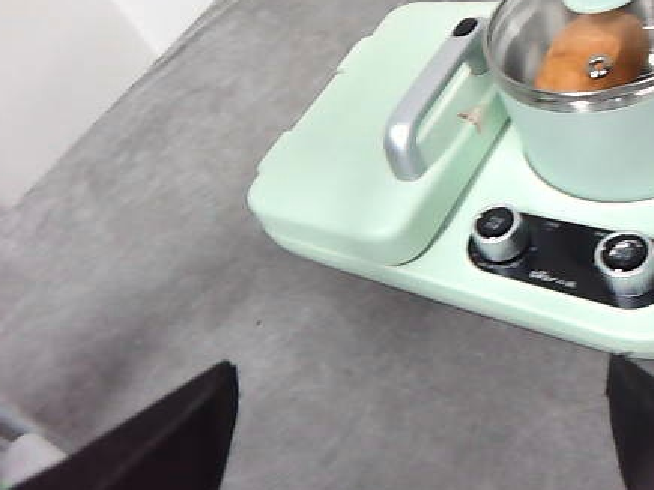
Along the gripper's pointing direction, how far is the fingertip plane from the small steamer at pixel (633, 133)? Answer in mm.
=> 264 millimetres
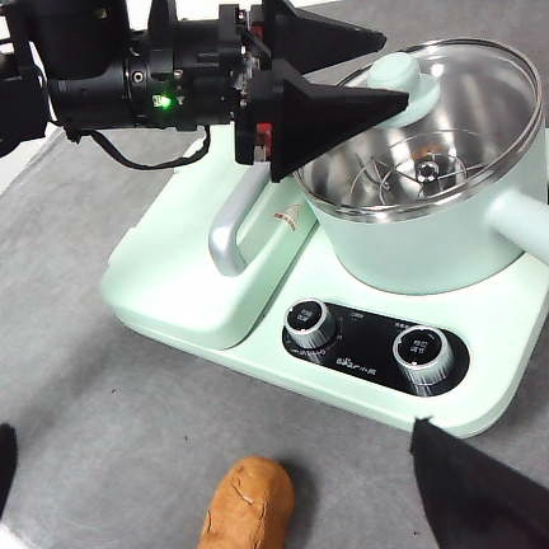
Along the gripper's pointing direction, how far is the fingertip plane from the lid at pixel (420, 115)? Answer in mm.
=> 259 millimetres
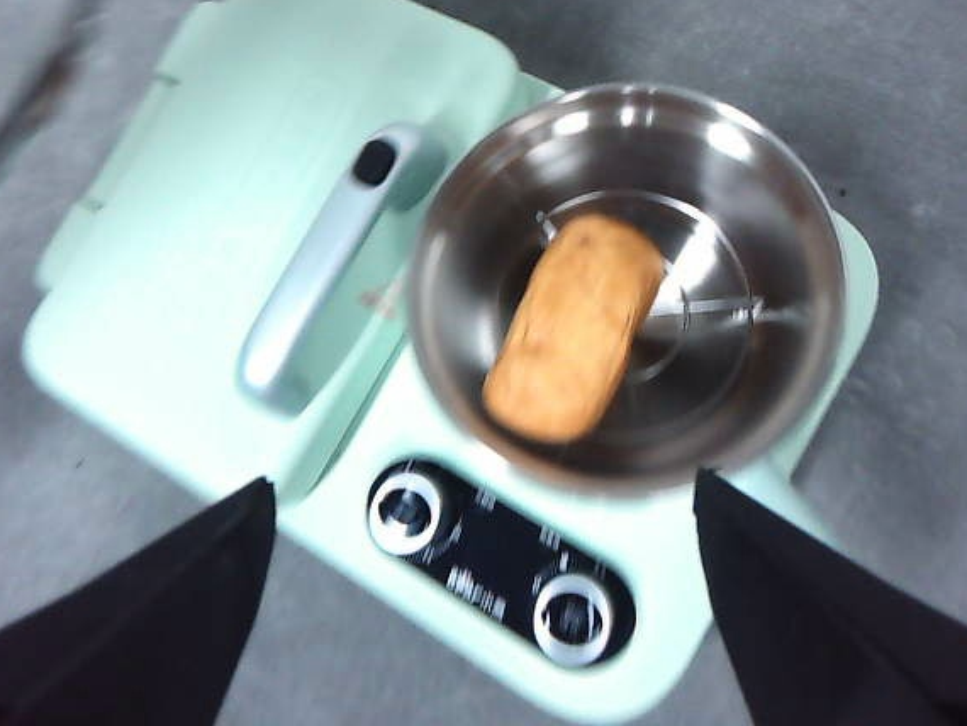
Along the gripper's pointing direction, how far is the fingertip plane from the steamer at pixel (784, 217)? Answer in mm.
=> 148 millimetres
